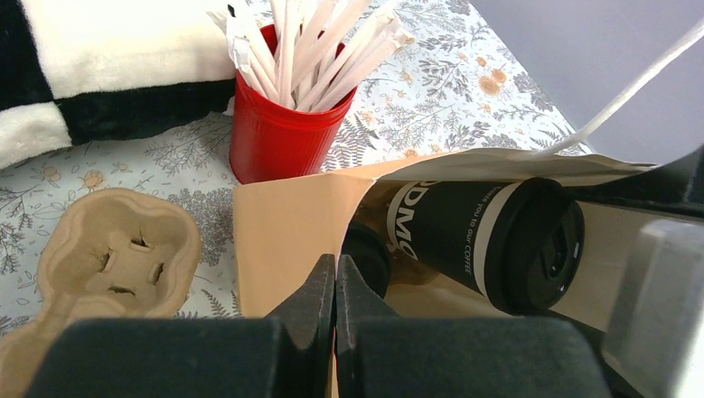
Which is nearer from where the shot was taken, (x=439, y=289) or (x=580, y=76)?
(x=439, y=289)

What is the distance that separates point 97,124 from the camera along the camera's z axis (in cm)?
32.2

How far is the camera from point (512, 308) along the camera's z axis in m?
0.235

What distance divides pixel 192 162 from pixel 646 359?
0.425 m

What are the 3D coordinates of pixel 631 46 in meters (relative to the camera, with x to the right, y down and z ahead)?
(0.450, -0.246, 0.637)

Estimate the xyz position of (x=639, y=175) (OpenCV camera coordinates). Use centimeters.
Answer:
(12.8, -1.0, 17.5)

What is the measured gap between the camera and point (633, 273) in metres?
0.096

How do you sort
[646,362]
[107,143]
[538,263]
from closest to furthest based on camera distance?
[646,362] < [538,263] < [107,143]

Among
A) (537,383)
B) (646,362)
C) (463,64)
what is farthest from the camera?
(463,64)

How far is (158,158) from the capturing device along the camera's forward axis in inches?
16.38

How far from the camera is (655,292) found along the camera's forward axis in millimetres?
87

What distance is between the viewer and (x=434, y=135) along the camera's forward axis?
0.566 meters

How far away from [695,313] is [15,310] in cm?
43.1

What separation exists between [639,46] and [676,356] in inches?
28.65

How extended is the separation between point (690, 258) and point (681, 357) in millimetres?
20

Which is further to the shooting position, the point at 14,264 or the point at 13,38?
the point at 14,264

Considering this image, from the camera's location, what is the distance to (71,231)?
0.959 ft

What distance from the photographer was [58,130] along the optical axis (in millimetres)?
302

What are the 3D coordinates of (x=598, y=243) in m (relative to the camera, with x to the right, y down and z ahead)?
(0.148, 0.027, 0.234)

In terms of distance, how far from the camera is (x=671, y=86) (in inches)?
24.34

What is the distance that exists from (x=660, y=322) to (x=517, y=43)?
0.795 m

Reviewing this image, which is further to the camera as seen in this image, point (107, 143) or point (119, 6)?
point (107, 143)

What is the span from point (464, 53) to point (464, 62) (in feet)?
0.073
